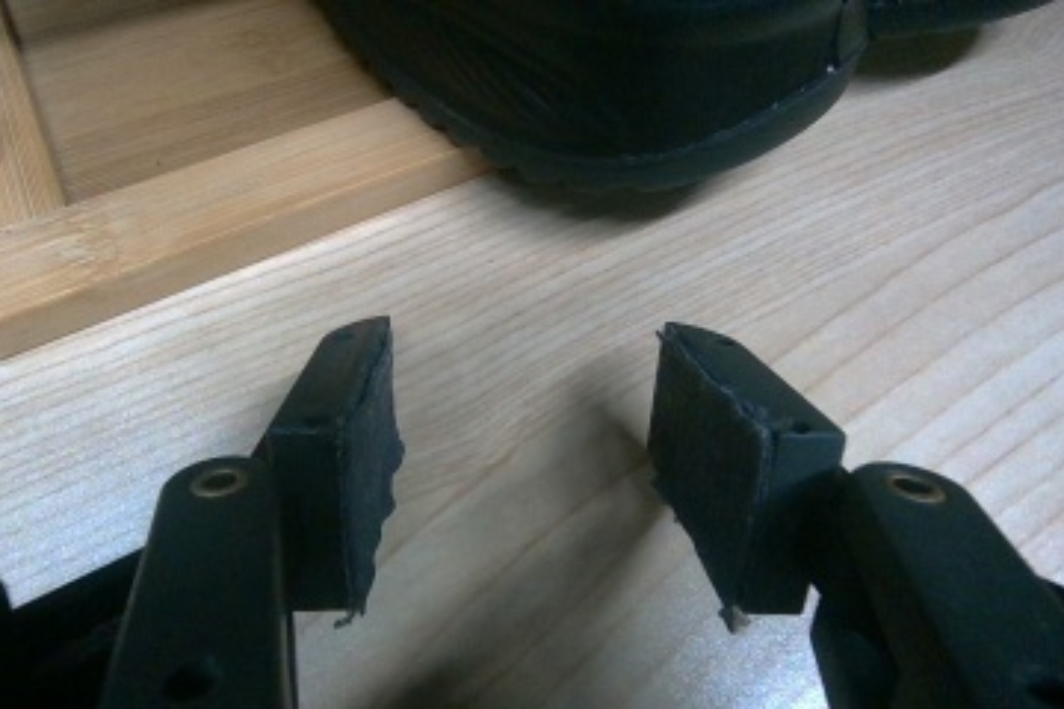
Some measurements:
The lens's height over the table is 4.0 in.
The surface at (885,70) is 0.0 in above the table.
